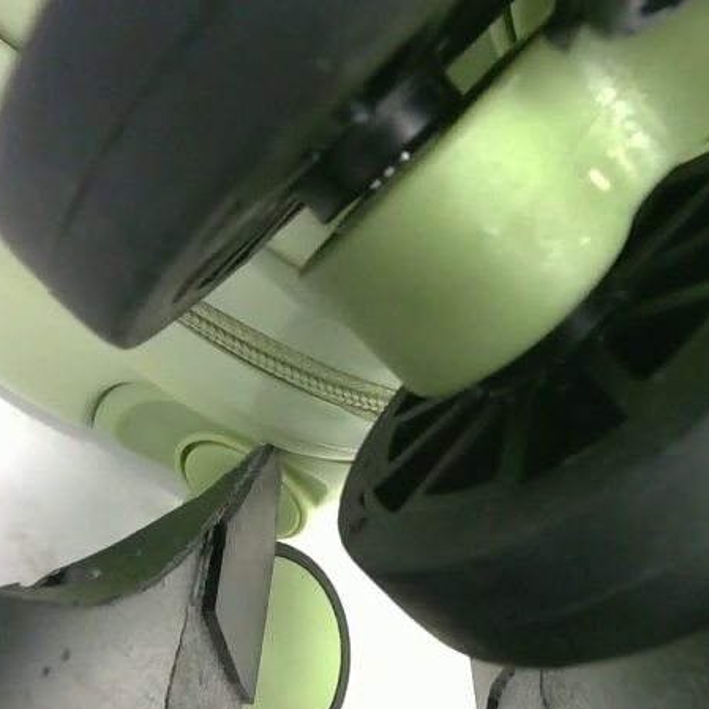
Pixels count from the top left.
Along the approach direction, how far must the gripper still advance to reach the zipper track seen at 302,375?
1.7 centimetres

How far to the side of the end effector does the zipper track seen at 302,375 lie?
1.5 centimetres left

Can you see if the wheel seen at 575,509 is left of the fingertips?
no

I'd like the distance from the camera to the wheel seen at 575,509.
3.8 centimetres

